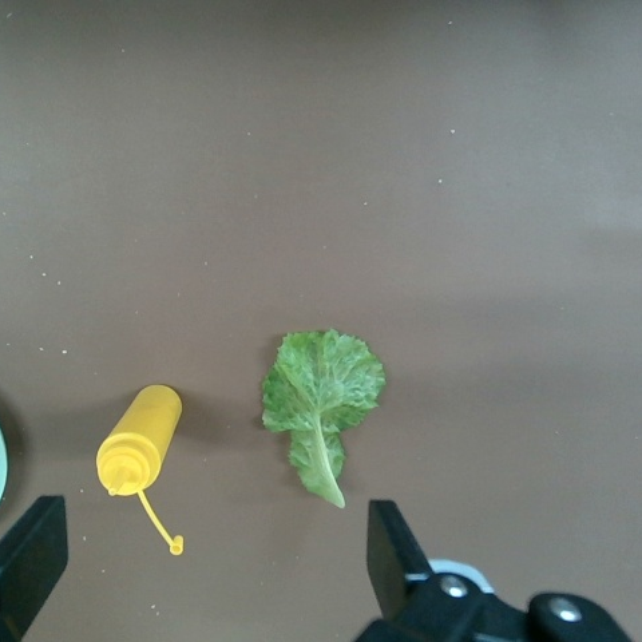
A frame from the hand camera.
Hey, is the green lettuce leaf located at (325, 380) within 50cm of your fingertips right now?
Answer:
Yes
Say whether the yellow squeeze bottle located at (129, 458) is less than 11cm from the pincer tips.
Answer:
No
